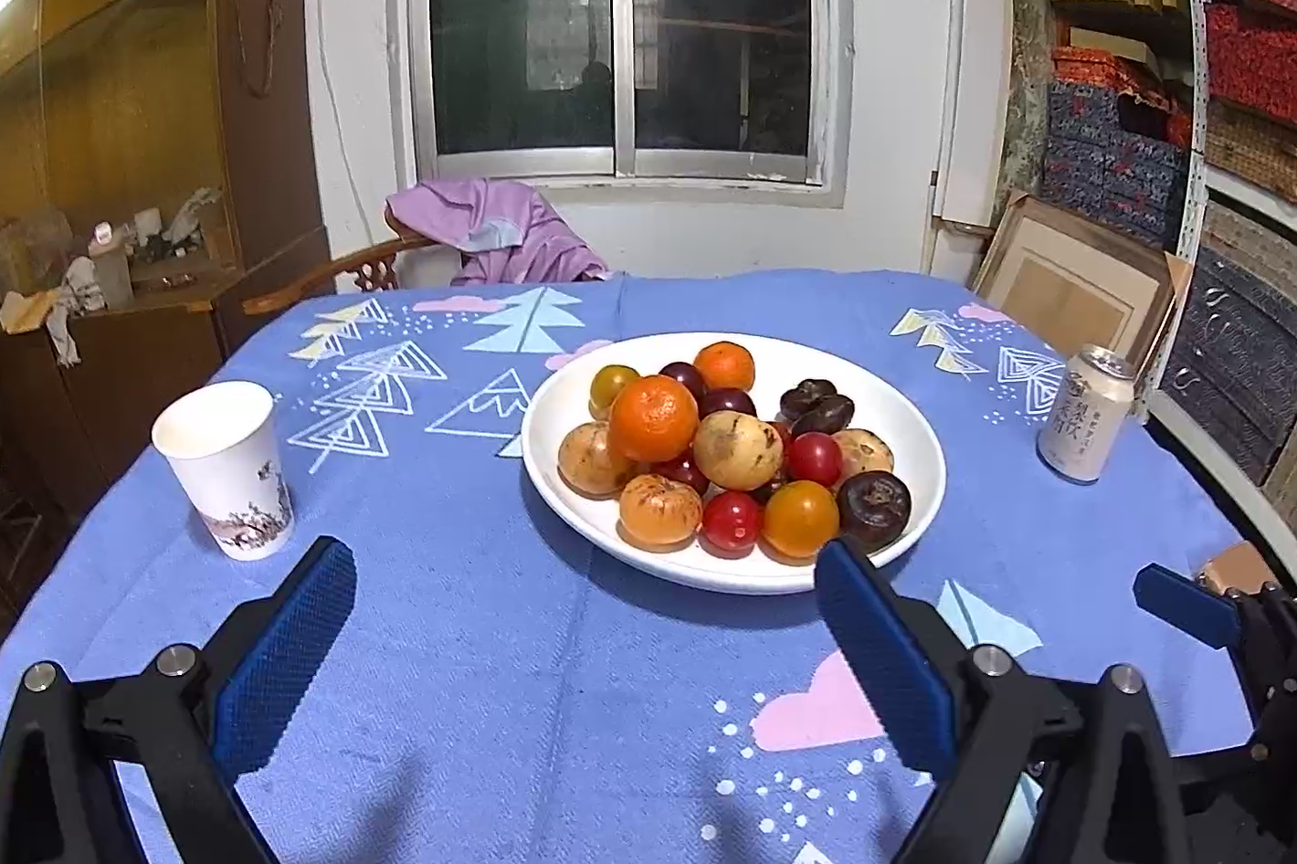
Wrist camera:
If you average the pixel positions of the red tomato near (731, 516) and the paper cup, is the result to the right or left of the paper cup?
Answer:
Right
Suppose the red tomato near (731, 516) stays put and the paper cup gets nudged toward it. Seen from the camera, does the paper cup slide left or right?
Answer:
Right
